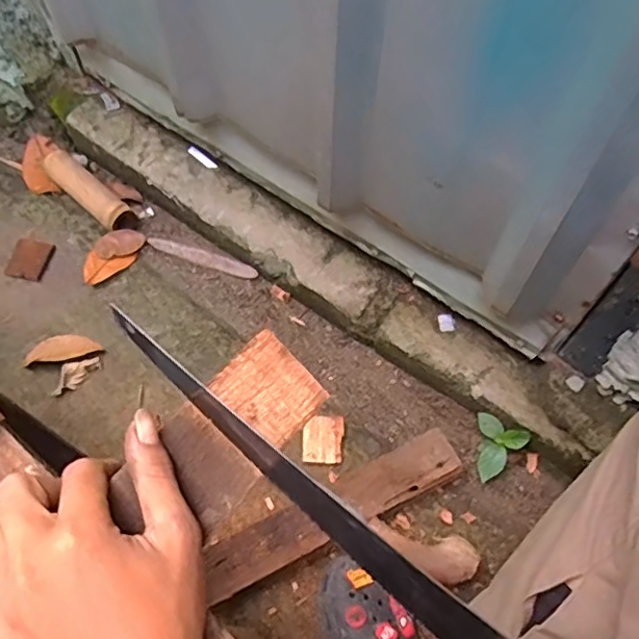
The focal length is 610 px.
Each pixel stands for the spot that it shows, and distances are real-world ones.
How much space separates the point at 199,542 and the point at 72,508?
0.061 metres

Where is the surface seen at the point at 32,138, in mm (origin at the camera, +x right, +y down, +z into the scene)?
(-508, -320, 1081)

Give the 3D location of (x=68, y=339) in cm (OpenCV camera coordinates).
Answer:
(-35.3, 2.8, 85.7)

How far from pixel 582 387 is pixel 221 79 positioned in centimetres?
58.4

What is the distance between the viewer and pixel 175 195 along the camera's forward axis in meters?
0.940

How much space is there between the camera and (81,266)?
93.7 centimetres

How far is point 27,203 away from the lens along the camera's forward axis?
1006 millimetres

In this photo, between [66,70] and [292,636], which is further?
[66,70]

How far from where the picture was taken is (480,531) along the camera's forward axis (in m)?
0.754

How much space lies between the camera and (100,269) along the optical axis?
0.919 metres

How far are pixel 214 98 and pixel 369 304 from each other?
13.34 inches

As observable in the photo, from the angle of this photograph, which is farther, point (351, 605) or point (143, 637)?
point (351, 605)

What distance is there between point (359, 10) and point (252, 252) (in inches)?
16.92

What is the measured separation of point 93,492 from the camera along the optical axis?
28.5 cm

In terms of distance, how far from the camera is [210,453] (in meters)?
0.325

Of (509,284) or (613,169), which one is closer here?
(613,169)

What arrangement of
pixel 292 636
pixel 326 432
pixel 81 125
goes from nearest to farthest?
pixel 292 636, pixel 326 432, pixel 81 125

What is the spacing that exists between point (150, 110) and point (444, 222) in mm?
544

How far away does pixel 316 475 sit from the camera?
2.539 feet

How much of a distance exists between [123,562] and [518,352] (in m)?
0.633

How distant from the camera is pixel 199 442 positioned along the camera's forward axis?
324 mm

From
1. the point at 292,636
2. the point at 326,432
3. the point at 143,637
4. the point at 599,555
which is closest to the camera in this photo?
the point at 143,637

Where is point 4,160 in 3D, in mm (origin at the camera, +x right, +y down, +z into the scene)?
(-543, -274, 1053)
